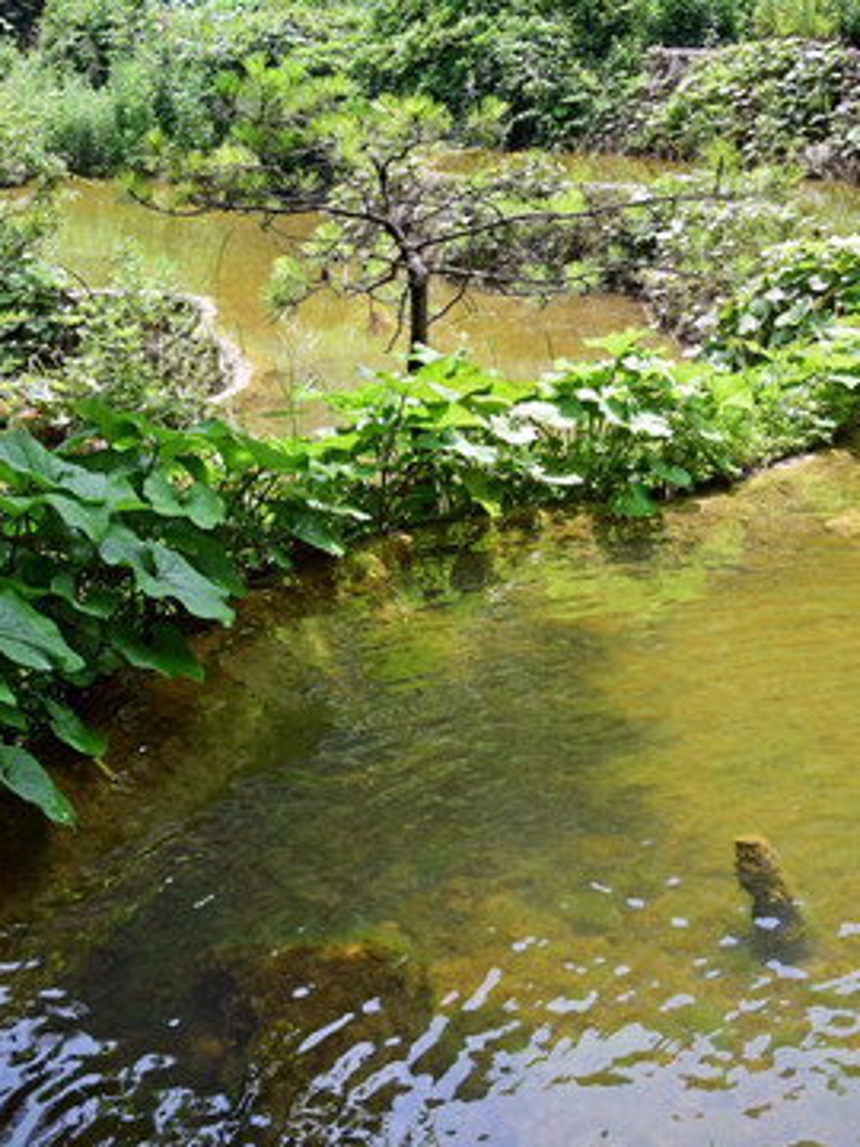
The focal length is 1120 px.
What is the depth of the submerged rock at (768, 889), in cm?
234.1
